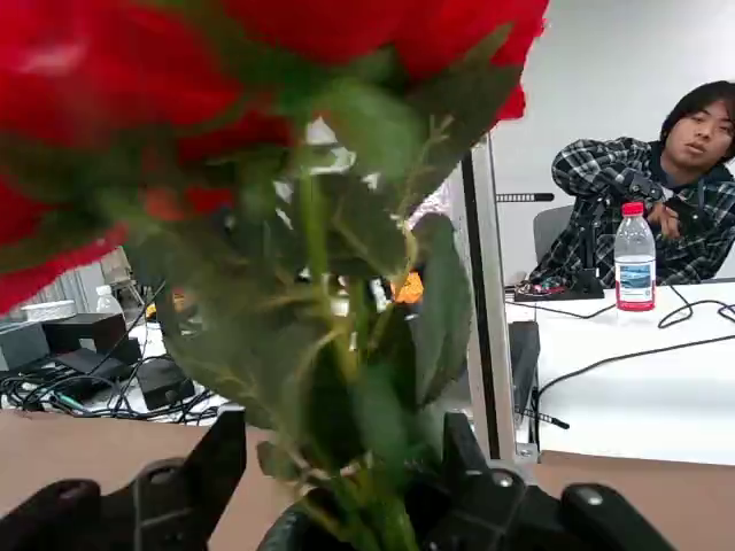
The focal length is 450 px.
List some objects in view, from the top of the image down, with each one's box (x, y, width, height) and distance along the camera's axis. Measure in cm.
clear plastic water bottle: [614, 202, 42, 110], 77.2 cm
gray chair: [533, 205, 40, 57], 185.4 cm
orange object: [390, 272, 34, 32], 11.9 cm
clear plastic water bottle: [96, 285, 27, 30], 113.3 cm
black box: [42, 313, 99, 51], 97.8 cm
black box: [508, 321, 32, 89], 69.1 cm
gray box: [0, 323, 49, 49], 97.3 cm
black power adapter: [137, 358, 58, 53], 79.9 cm

